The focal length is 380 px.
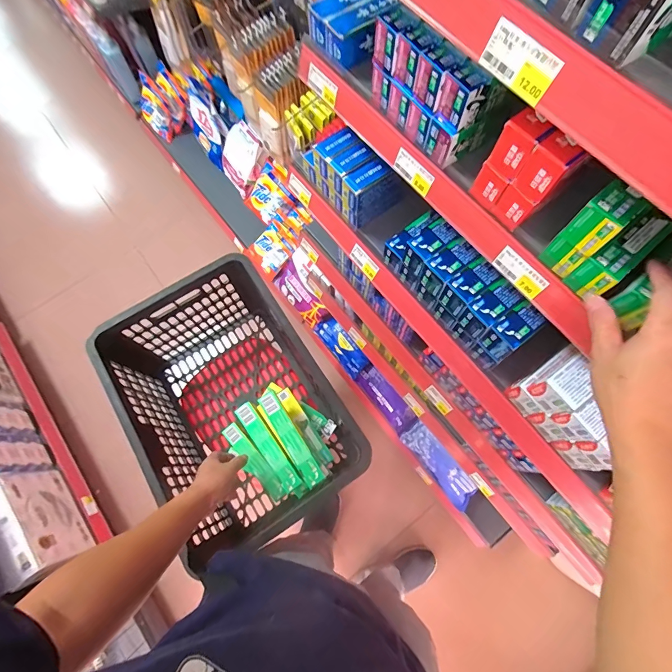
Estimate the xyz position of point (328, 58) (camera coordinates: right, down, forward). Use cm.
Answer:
(-0.9, -34.5, 46.5)

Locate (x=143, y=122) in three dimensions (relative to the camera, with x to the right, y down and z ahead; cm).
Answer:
(-80.0, -88.7, 156.1)

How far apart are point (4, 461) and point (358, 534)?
1038 millimetres

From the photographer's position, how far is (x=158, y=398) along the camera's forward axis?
83.2 cm

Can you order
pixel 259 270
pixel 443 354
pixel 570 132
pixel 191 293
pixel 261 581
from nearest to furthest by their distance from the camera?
pixel 570 132
pixel 261 581
pixel 443 354
pixel 191 293
pixel 259 270

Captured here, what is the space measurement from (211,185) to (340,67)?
1235mm

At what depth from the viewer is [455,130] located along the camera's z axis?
38.1 cm

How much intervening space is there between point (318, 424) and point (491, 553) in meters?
0.69

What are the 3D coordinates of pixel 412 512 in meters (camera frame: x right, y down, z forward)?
(0.250, 0.574, 1.219)

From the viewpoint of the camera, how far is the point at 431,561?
3.654 ft

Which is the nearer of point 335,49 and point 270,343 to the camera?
point 335,49

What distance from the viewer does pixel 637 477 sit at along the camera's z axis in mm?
276

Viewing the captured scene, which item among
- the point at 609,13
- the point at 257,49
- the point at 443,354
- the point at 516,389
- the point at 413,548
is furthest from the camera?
the point at 413,548

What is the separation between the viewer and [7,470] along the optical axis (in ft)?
3.20

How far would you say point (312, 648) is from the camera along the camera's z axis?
323mm

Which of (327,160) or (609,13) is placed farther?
(327,160)

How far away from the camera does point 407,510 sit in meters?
1.22

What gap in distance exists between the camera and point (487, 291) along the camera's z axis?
47.4 centimetres

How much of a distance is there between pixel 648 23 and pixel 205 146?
1.49 meters

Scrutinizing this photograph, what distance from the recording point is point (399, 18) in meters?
0.37

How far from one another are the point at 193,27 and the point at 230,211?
0.63 m

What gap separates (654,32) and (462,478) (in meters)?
0.99

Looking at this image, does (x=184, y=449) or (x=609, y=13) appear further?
(x=184, y=449)
